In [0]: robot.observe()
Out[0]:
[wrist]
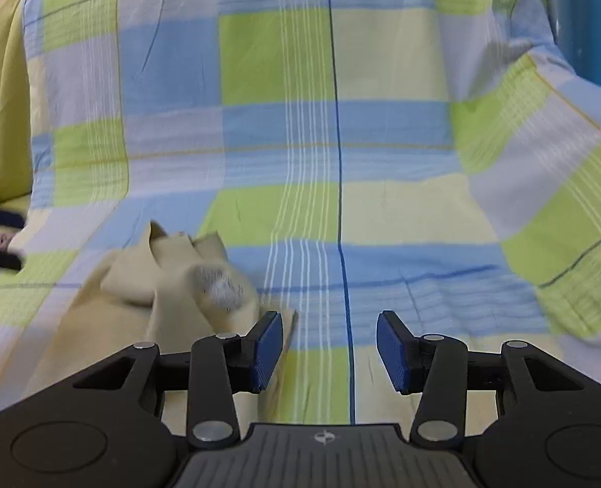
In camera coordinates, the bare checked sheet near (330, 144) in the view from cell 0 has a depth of 56.0 cm.
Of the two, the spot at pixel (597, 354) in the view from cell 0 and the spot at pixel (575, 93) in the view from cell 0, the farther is the spot at pixel (575, 93) in the view from cell 0.
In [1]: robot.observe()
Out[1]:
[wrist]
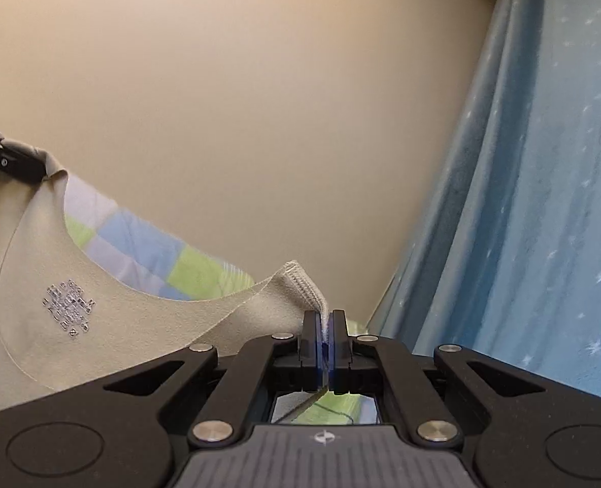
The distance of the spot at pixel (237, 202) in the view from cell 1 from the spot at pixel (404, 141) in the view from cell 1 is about 55.4 cm.
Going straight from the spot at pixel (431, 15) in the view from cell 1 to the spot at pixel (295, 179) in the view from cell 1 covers 86.0 cm.
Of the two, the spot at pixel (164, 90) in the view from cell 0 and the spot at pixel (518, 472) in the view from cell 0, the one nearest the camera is the spot at pixel (518, 472) in the view from cell 0.
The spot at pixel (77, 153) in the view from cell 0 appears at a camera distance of 58.3 cm.
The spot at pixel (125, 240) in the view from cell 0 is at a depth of 46.5 cm.
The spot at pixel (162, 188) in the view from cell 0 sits 57.5 cm from the camera.
